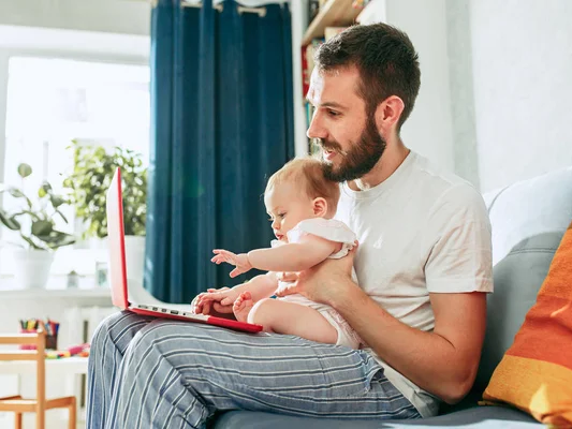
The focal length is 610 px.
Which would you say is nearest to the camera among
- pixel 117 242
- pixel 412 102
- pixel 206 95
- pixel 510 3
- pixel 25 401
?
pixel 117 242

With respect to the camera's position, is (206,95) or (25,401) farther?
(206,95)

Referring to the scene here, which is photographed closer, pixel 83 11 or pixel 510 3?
pixel 510 3

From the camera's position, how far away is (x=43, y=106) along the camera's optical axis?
11.3 ft

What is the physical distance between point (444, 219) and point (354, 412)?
15.4 inches

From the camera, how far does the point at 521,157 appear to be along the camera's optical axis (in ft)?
5.75

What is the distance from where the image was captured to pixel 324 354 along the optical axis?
3.40ft

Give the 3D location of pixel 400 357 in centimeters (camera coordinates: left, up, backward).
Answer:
(-20, -25, -107)

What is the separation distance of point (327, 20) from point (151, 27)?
38.8 inches

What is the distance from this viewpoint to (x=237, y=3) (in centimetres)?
331

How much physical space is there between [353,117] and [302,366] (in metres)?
0.56

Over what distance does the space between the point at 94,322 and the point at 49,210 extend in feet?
2.40

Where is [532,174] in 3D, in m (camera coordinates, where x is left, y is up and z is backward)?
(-0.69, 0.11, -1.70)

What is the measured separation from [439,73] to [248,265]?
127 centimetres

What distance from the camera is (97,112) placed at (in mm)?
3495

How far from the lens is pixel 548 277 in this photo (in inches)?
37.2

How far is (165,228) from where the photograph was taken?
10.1ft

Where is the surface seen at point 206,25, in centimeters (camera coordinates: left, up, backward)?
(42, 101, -323)

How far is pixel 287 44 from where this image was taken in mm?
3377

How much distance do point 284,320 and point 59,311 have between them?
7.69ft

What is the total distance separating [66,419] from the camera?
3022 mm

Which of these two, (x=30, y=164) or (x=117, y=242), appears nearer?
(x=117, y=242)

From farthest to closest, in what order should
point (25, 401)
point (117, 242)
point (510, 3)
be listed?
point (25, 401) → point (510, 3) → point (117, 242)
